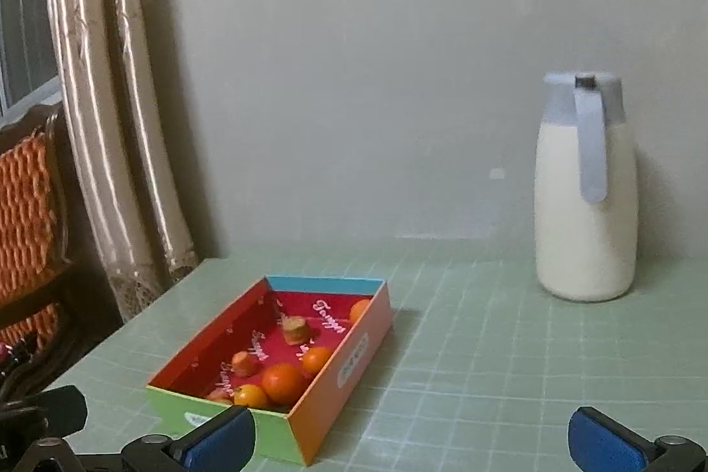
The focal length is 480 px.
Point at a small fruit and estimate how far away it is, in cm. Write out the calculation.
Location: (284, 383)
Opposite edges: (267, 394), (301, 372)
Apparent size = sqrt((301 - 267)**2 + (394 - 372)**2) = 40 px
Physical size ~ 3.9 cm
Depth = focal length * physical size / apparent size = 480 * 3.9 / 40 = 46.8 cm
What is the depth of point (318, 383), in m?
0.385
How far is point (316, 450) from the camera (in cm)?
38.6
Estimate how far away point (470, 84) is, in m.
0.618
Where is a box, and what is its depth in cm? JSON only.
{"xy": [248, 325], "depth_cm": 54.9}
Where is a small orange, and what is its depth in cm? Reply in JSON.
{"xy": [248, 394], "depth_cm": 41.5}
